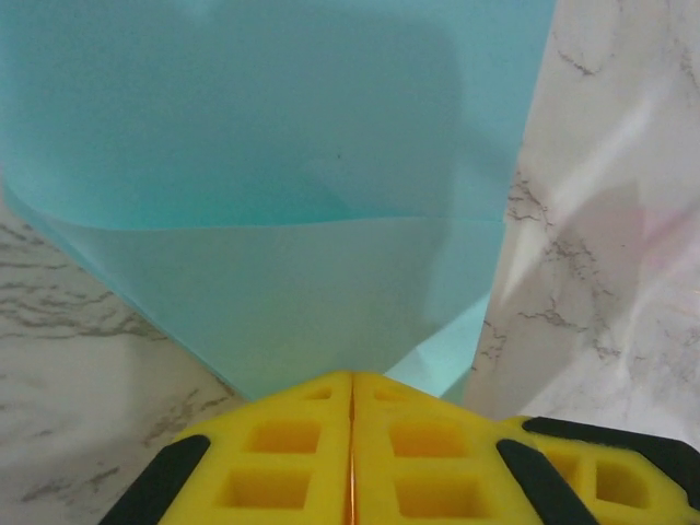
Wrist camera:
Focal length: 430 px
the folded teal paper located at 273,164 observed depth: 72 millimetres.
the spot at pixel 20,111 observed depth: 52 millimetres.
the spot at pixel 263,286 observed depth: 75 millimetres.
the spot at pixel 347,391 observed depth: 79 millimetres.
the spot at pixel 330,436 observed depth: 64 millimetres.
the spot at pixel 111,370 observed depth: 66 millimetres.
